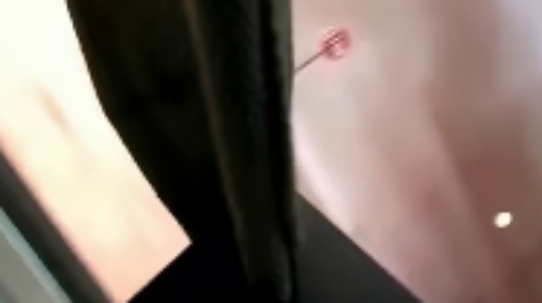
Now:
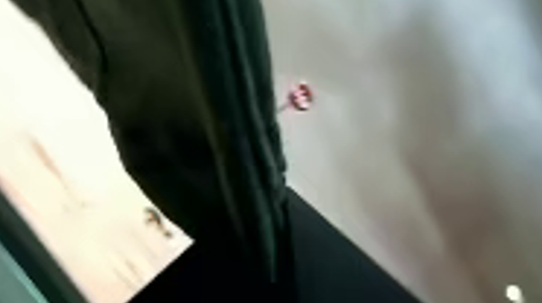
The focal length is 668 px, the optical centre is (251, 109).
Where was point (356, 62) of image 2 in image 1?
[398, 6]
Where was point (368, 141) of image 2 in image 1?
[404, 93]
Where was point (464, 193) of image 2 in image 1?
[499, 150]
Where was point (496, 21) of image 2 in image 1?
out of view
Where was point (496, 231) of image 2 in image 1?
[528, 189]
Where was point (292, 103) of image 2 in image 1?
[326, 51]
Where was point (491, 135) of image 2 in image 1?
[533, 89]
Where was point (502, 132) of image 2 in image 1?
out of view
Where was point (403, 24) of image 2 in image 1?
out of view
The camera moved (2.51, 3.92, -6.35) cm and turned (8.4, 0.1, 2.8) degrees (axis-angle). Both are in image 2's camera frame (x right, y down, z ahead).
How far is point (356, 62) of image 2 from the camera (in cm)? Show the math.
Same point in image 1: (398, 6)
Lens distortion: small
Corrected for the turn = (398, 6) rotated by (-8.4, -0.1, -2.8) degrees = (392, 98)
Parallax in x = 392 − 356 = 36 px
Pixels from centre = 392 − 251 = 141 px
Depth = (focal length × move right − pixels from centre × move ahead) ÷ parallax = (668 × 2.51 − 141 × (-6.35)) ÷ 36 = (1676.68 − (-895.35)) ÷ 36 = 2572.03 ÷ 36 = 71.4 cm
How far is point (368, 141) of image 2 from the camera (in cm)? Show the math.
Same point in image 1: (404, 93)
Lens distortion: small
Corrected for the turn = (404, 93) rotated by (-8.4, -0.1, -2.8) degrees = (405, 184)
Parallax in y = 184 − 141 = 43 px
Pixels from centre = 184 − 109 = 75 px
Depth = (focal length × move down − pixels from centre × move ahead) ÷ parallax = (668 × 3.92 − 75 × (-6.35)) ÷ 43 = (2618.56 − (-476.25)) ÷ 43 = 3094.81 ÷ 43 = 72.0 cm
